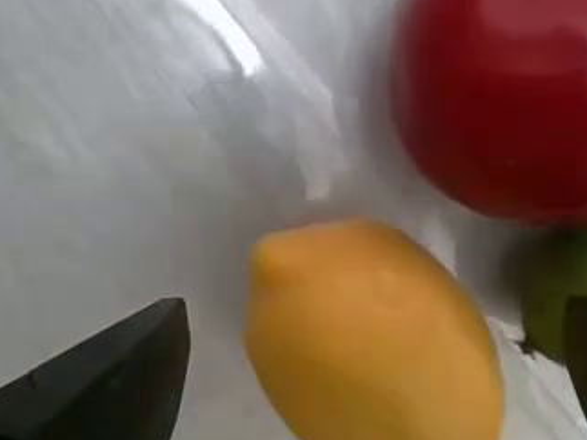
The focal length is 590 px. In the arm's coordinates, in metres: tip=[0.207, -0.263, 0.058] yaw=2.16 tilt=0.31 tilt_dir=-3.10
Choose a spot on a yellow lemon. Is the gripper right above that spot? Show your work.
Yellow lemon: at (373, 357)
Where the gripper would land: (353, 304)
Gap right in the picture ≈ 0.004 m
Gap up in the picture ≈ -0.011 m
Picture right, in the arm's axes = (cos(yaw), sin(yaw)) = (cos(2.16), sin(2.16)) = (-0.556, 0.831)
Picture up, in the arm's axes = (-sin(yaw), cos(yaw)) = (-0.831, -0.556)
Move = gap right × picture right + gap up × picture up = 0.004 × (-0.556, 0.831) + (-0.011) × (-0.831, -0.556) = (0.007, 0.009) m
Target = tip + move = (0.207, -0.263) + (0.007, 0.009) = (0.214, -0.254) m
Distance to move = √(0.007² + 0.009²) = 0.011 m
Lined up (within 0.02 m)? 0.011 < 0.02, so yes
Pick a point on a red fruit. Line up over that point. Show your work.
Red fruit: at (553, 57)
Where the gripper would land: (353, 304)
Gap right in the picture ≈ 0.036 m
Gap up in the picture ≈ 0.050 m
Picture right, in the arm's axes = (cos(yaw), sin(yaw)) = (cos(2.16), sin(2.16)) = (-0.556, 0.831)
Picture up, in the arm's axes = (-sin(yaw), cos(yaw)) = (-0.831, -0.556)
Move = gap right × picture right + gap up × picture up = 0.036 × (-0.556, 0.831) + 0.050 × (-0.831, -0.556) = (-0.062, 0.002) m
Target = tip + move = (0.207, -0.263) + (-0.062, 0.002) = (0.145, -0.261) m
Distance to move = √((-0.062)² + 0.002²) = 0.062 m
Lined up already (within 0.02 m)? 0.062 ≥ 0.02, so no
